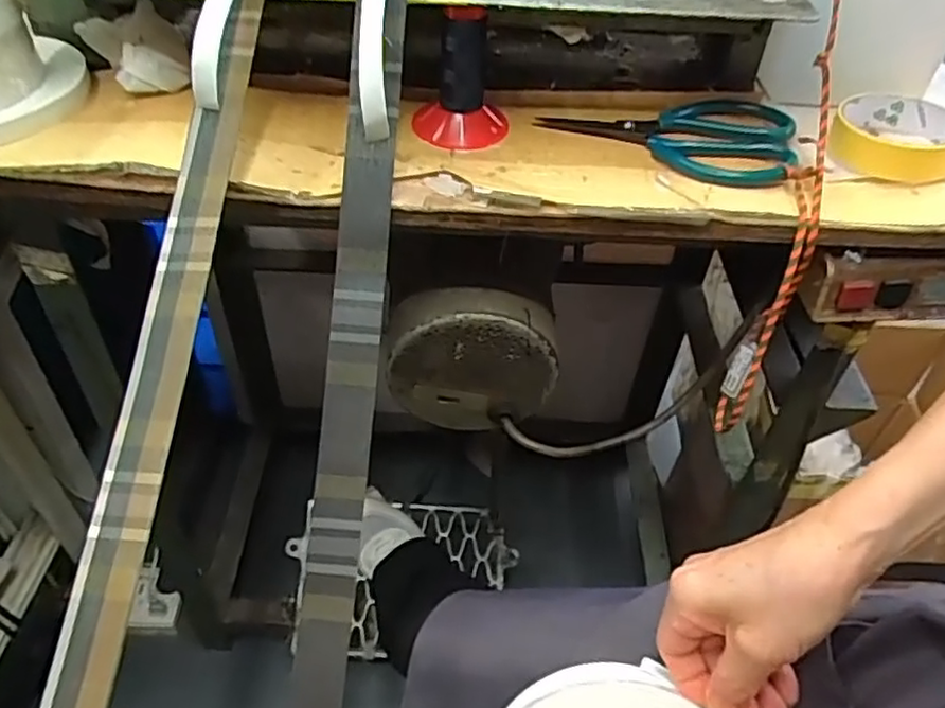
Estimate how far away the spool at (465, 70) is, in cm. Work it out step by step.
Endpoints: (461, 6), (461, 151)
Actual size ≈ 10.0 cm
Size in pixels = 151 − 6 = 145 px
Focal length ≈ 710 px
Depth = focal length × actual size / size in pixels = 710 × 10.0 / 145 = 49.0 cm
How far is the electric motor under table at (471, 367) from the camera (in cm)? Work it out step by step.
Endpoints: (386, 359), (558, 359)
Actual size ≈ 14.2 cm
Size in pixels = 558 − 386 = 172 px
Depth = focal length × actual size / size in pixels = 710 × 14.2 / 172 = 58.6 cm
